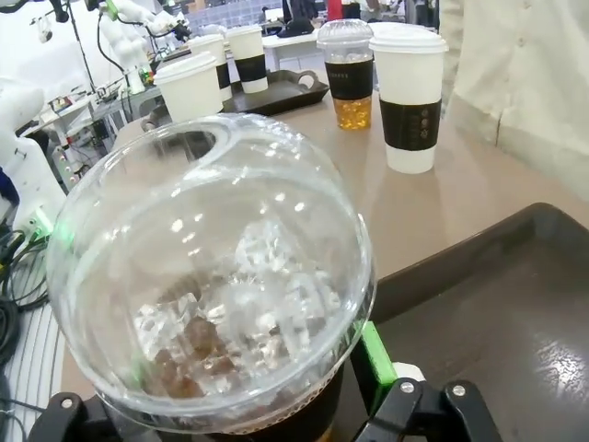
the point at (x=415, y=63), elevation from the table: 13.9 cm
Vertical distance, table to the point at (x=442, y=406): 11.1 cm
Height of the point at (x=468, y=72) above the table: 7.1 cm
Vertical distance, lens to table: 20.6 cm
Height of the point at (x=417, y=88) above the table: 11.0 cm
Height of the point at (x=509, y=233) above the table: 1.8 cm
